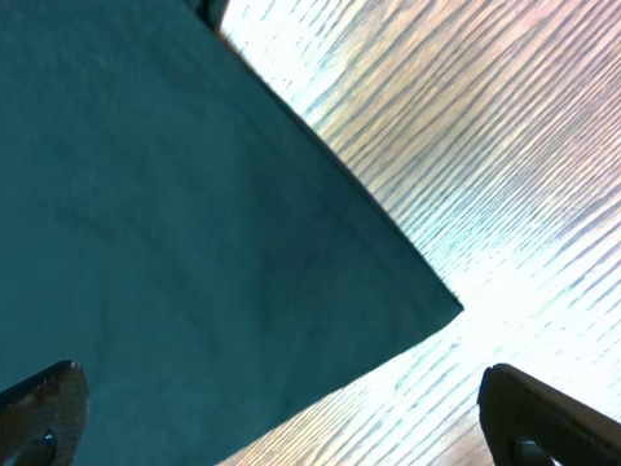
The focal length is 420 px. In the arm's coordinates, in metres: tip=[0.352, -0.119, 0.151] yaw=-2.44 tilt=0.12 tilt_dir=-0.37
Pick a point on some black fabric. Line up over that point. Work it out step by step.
Black fabric: pixel (126, 225)
Spot straight below the gripper: (300, 206)
Offset right in the image ≈ -0.107 m
Offset up in the image ≈ -0.015 m
Image right, in the arm's axes = (cos(yaw), sin(yaw)) = (cos(-2.44), sin(-2.44)) = (-0.764, -0.645)
Image up, in the arm's axes = (-sin(yaw), cos(yaw)) = (0.645, -0.764)
Move = offset right * image right + offset up * image up = -0.107 * (-0.764, -0.645) + (-0.015) * (0.645, -0.764) = (0.072, 0.080) m
Target = tip + move = (0.352, -0.119) + (0.072, 0.080) = (0.424, -0.039) m
Length of the move = sqrt(0.072^2 + 0.080^2) = 0.108 m
Lined up before moving (within 0.02 m)? 0.108 >= 0.02, so no
